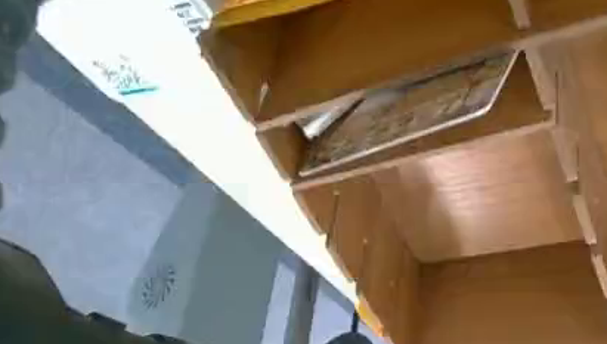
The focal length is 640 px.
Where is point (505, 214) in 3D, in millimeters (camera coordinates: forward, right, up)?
(260, 85, -18)

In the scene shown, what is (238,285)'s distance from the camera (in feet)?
4.087

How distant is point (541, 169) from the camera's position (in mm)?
240

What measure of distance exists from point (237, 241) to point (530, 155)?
3.487ft

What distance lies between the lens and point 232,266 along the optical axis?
124.9cm

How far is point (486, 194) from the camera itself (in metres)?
0.256

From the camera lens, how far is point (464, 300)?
0.889ft

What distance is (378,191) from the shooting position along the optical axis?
275 mm

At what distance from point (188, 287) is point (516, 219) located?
981 millimetres

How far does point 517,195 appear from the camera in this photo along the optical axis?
0.825 ft

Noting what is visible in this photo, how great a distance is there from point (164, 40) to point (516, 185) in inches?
5.89

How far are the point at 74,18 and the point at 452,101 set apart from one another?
0.560ft

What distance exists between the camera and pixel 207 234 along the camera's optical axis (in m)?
1.222

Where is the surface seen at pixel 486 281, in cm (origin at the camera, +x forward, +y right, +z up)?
(26.9, 8.0, -4.8)
